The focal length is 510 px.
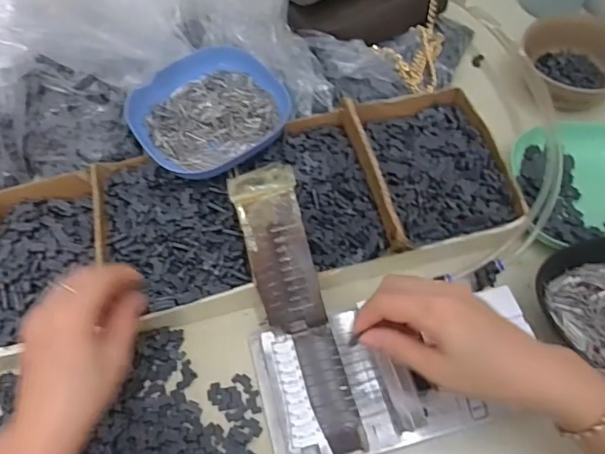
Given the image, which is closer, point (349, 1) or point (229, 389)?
point (229, 389)

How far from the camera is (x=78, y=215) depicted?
501mm

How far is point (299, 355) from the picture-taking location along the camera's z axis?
41.9cm

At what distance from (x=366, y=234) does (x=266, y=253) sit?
0.10 metres

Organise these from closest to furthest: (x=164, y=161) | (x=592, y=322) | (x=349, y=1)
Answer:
1. (x=592, y=322)
2. (x=164, y=161)
3. (x=349, y=1)

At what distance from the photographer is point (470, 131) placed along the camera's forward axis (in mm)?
506

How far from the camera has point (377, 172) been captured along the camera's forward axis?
44.2 cm

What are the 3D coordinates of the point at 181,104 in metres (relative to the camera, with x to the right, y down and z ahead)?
(-0.120, -0.121, 0.506)

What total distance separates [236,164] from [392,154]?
0.15m

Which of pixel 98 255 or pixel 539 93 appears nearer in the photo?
pixel 98 255

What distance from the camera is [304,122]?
1.694 feet

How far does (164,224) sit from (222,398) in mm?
160

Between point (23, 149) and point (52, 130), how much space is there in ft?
0.13

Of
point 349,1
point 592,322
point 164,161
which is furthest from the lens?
point 349,1

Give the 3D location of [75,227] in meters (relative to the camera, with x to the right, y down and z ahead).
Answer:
(-0.219, 0.001, 0.492)

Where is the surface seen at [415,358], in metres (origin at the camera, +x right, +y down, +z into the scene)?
(0.072, 0.084, 0.327)

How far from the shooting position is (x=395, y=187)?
0.47 m

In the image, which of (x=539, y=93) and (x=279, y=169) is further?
(x=539, y=93)

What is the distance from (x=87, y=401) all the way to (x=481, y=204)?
0.35 meters

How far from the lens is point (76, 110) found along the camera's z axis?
513 mm

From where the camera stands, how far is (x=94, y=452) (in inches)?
15.31

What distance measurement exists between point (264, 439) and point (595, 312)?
11.21 inches

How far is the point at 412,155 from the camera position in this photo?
50.0cm
